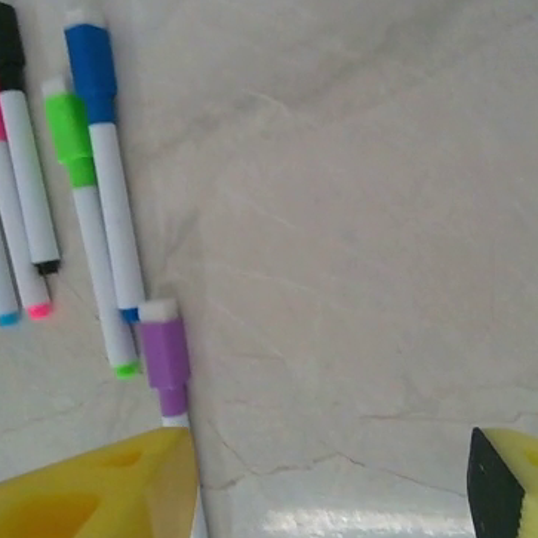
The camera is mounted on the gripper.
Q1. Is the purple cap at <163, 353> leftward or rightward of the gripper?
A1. left

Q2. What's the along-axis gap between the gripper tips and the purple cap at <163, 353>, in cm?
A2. 9.9 centimetres

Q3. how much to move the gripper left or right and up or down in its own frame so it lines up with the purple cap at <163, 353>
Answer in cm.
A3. left 5.9 centimetres, down 5.5 centimetres

